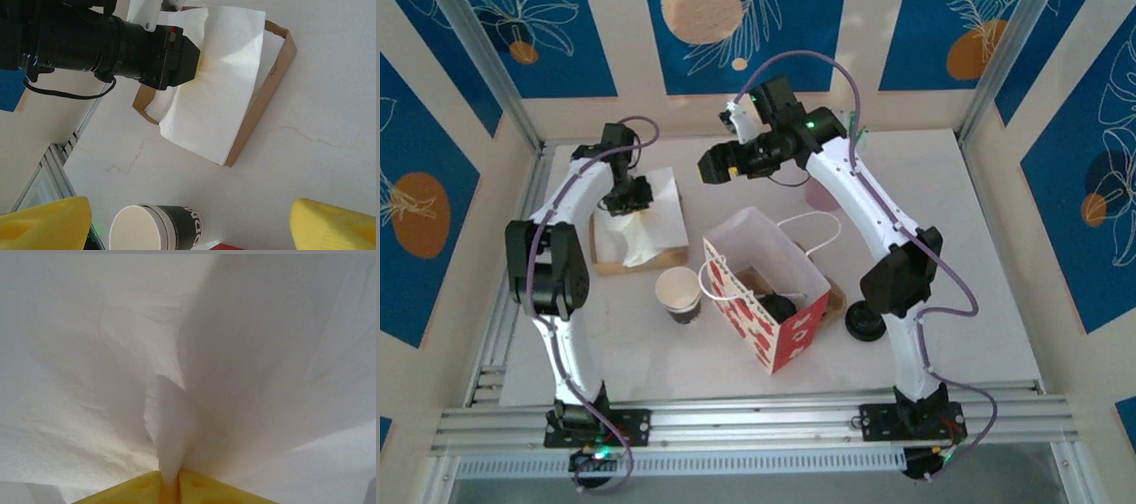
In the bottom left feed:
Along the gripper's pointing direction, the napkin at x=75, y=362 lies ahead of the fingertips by 7 centimeters.
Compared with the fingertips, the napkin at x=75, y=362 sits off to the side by 5 centimeters to the left.
